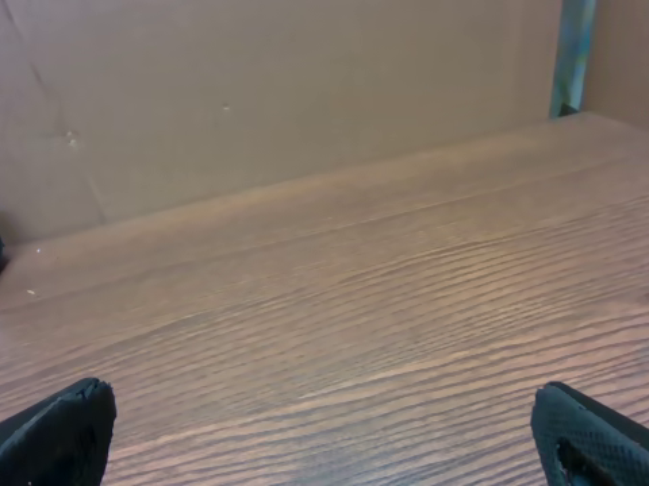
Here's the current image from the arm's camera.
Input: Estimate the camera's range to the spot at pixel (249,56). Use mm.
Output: 534
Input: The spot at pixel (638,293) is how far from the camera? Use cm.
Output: 33.2
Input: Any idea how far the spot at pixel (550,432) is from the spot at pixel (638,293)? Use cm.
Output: 31.2
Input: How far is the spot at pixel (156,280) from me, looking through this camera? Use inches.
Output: 17.8
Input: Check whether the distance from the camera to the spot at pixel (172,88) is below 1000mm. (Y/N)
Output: Y
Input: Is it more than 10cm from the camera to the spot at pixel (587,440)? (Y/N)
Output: N
